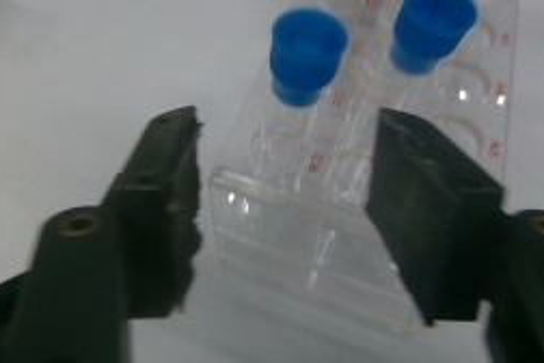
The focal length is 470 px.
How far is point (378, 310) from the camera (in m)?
0.176
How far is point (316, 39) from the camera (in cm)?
12.1
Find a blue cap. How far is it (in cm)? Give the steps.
Location: (439, 16)
Edge pixels: (401, 6), (454, 48)
Apparent span = sqrt((454 - 401)^2 + (48 - 6)^2) = 68 px
Actual span: about 1.5 cm
Depth = focal length * actual span / apparent span = 470 * 1.5 / 68 = 10.4 cm
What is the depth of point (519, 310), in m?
0.063
